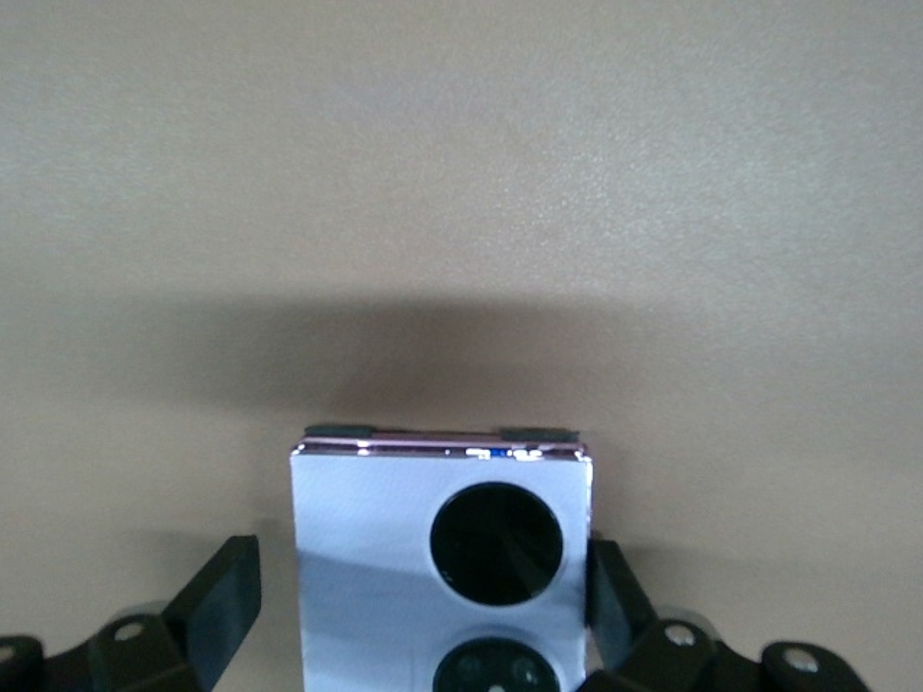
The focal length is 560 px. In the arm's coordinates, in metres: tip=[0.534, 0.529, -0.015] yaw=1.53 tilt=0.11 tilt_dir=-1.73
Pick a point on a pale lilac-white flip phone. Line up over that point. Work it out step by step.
Pale lilac-white flip phone: at (377, 578)
Where the gripper would land: (428, 551)
Offset right in the image ≈ -0.009 m
Offset up in the image ≈ 0.005 m (as if seen from straight overhead; perspective puts the point's pixel below the landing spot)
Image right, in the arm's axes = (cos(yaw), sin(yaw)) = (cos(1.53), sin(1.53)) = (0.041, 0.999)
Image up, in the arm's axes = (-sin(yaw), cos(yaw)) = (-0.999, 0.041)
Move = offset right · image right + offset up · image up = -0.009 · (0.041, 0.999) + 0.005 · (-0.999, 0.041) = (-0.005, -0.009) m
Target = tip + move = (0.534, 0.529) + (-0.005, -0.009) = (0.529, 0.520) m
Distance to move = √((-0.005)² + (-0.009)²) = 0.010 m
Already lined up (within 0.02 m)? 0.010 < 0.02, so yes
